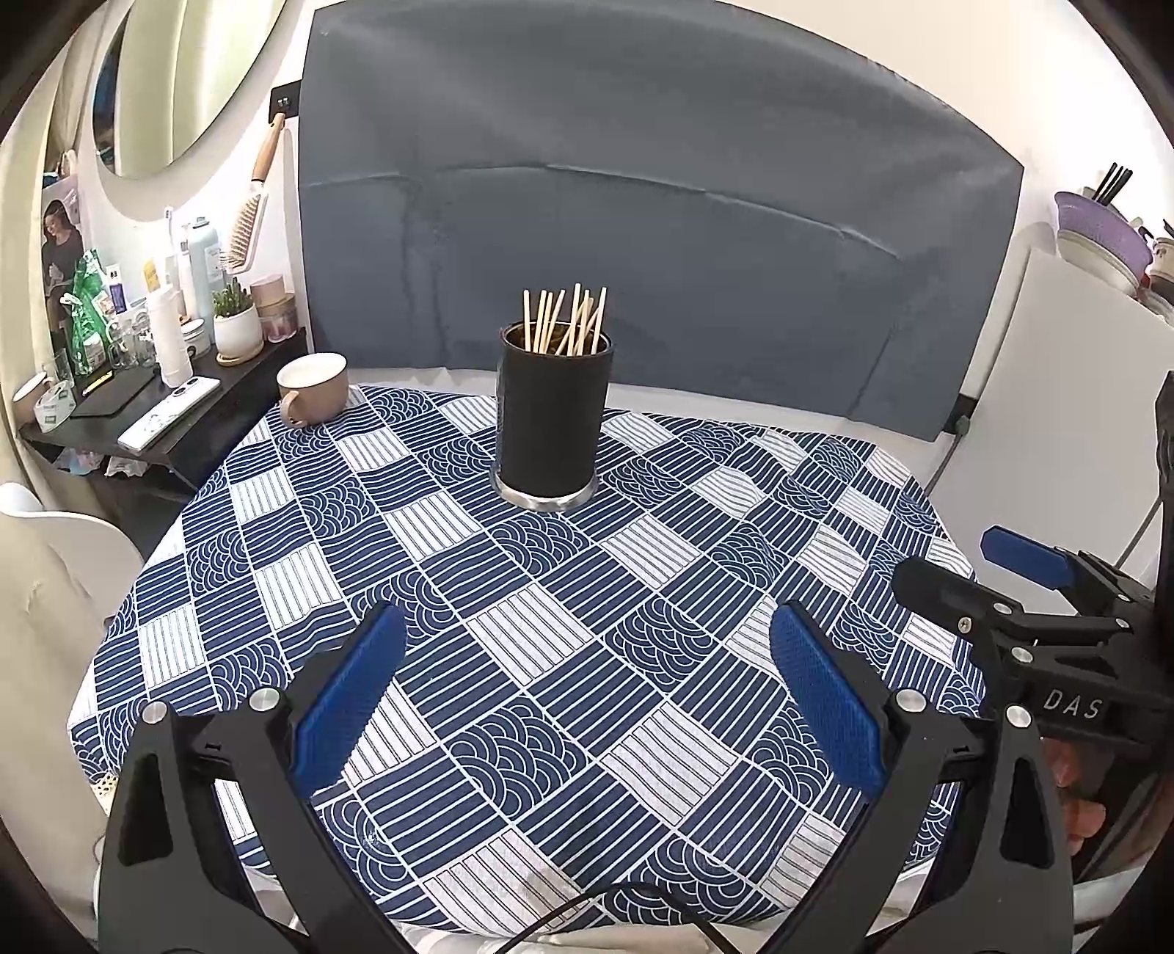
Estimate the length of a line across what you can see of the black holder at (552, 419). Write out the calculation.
True span ≈ 9.9 cm
Edges: (498, 413), (600, 425)
Span in pixels = √((600 − 498)² + (425 − 413)²) = 103 px
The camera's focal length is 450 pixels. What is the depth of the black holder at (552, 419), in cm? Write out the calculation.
Distance from the camera = focal length × true span ÷ span in pixels = 450 × 9.9 ÷ 103 = 43.3 cm
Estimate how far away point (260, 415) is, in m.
0.528
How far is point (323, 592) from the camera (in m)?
0.330
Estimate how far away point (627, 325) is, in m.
0.621
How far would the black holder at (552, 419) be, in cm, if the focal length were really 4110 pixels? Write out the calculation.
Distance from the camera = focal length × true span ÷ span in pixels = 4110 × 9.9 ÷ 103 = 395.0 cm
